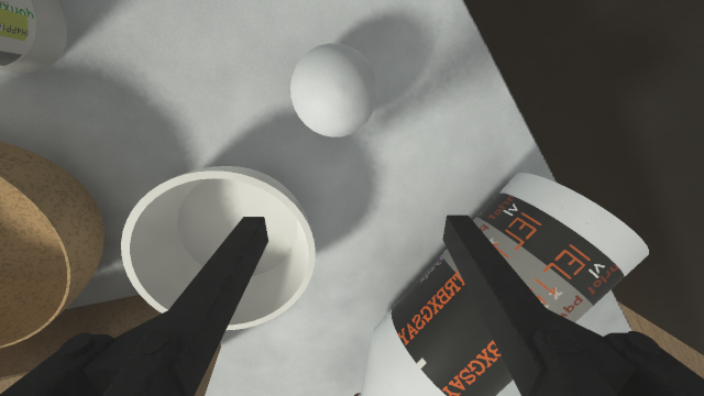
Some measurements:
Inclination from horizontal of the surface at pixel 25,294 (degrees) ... 63
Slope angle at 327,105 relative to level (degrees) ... 22
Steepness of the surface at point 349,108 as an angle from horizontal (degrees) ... 23
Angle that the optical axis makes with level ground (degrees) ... 69
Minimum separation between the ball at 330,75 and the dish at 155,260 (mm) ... 30
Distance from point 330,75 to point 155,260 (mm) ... 123
